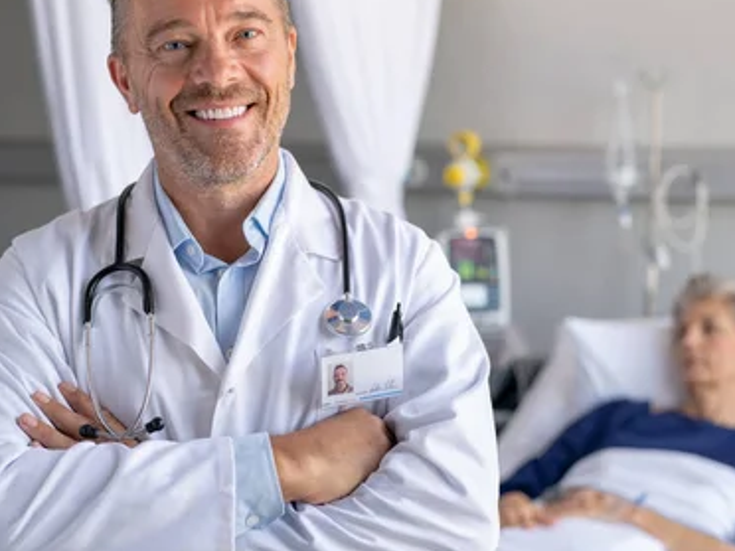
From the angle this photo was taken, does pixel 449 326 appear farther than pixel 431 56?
No

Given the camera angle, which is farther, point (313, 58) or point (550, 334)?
point (550, 334)

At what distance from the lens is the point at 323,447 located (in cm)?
161

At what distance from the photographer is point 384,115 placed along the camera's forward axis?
3941 millimetres

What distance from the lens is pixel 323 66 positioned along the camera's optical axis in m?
3.72

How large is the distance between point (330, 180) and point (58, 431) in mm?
3151

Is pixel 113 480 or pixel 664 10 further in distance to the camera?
pixel 664 10

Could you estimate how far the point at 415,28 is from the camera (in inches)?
160

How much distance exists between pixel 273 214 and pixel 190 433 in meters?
0.25

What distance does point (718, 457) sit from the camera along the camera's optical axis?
10.8ft

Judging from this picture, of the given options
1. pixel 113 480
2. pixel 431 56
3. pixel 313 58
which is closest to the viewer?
pixel 113 480

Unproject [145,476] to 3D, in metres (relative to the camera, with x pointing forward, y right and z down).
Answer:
(1.54, -0.21, 0.19)

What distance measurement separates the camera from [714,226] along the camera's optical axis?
413 cm

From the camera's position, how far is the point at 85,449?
5.17 ft

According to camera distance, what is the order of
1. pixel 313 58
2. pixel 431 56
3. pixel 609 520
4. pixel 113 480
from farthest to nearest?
pixel 431 56 > pixel 313 58 > pixel 609 520 > pixel 113 480

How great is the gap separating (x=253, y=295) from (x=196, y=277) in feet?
0.29

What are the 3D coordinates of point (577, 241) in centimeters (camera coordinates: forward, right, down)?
(434, 56, -9)

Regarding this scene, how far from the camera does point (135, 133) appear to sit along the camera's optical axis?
2.97 metres

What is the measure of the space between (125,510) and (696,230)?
2.83 meters

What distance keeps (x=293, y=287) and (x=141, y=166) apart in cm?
139

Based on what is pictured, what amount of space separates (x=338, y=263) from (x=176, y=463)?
309 mm

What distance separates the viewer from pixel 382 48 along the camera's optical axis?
3882 millimetres

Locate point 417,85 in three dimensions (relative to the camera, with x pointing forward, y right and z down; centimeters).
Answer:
(408, 13, -48)
